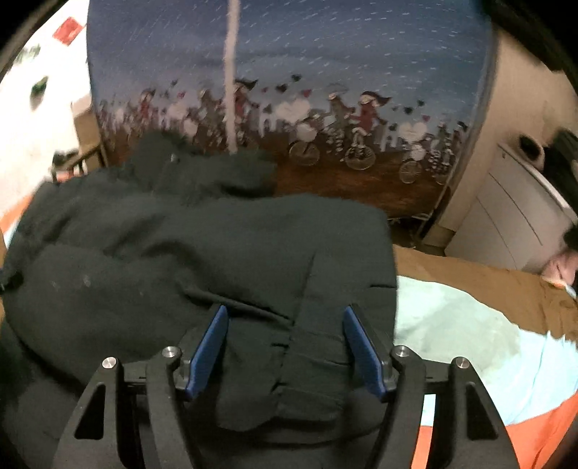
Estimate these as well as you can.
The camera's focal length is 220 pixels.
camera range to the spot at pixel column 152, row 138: 10 inches
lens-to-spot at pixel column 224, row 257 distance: 6 inches
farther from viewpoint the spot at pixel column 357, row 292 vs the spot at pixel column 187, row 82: The spot at pixel column 187, row 82
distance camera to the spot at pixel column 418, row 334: 6 inches
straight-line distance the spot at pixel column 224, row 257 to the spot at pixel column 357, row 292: 4 inches
